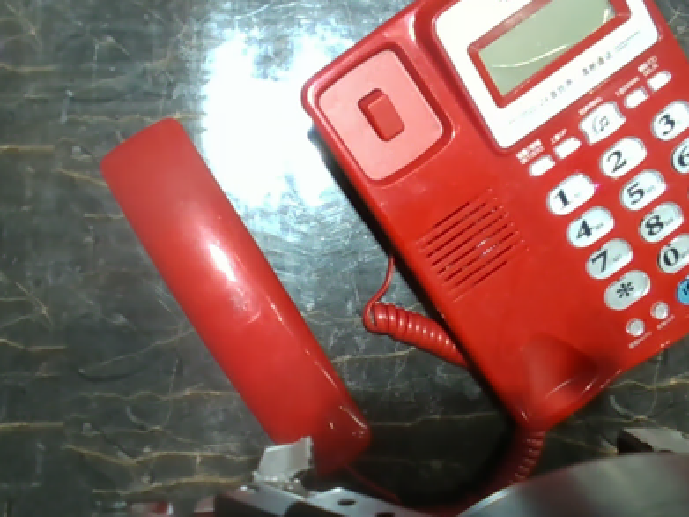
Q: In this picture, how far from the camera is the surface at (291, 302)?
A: 39.6 centimeters.
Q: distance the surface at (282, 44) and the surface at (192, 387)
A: 18.8 centimeters.
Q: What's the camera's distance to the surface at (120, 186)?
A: 39.1 centimeters.
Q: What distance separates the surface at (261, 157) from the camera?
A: 42.4 centimeters.
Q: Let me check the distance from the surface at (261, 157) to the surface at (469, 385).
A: 16.5 centimeters.
